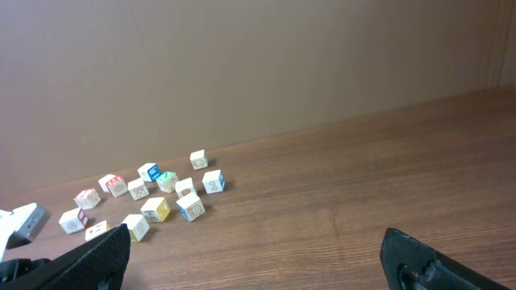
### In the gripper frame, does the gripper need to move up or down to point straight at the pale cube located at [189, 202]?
Down

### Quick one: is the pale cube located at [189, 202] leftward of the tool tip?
Yes

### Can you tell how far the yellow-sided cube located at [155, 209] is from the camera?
42 cm

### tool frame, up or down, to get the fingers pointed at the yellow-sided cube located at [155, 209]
Down

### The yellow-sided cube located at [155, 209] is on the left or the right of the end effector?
Left

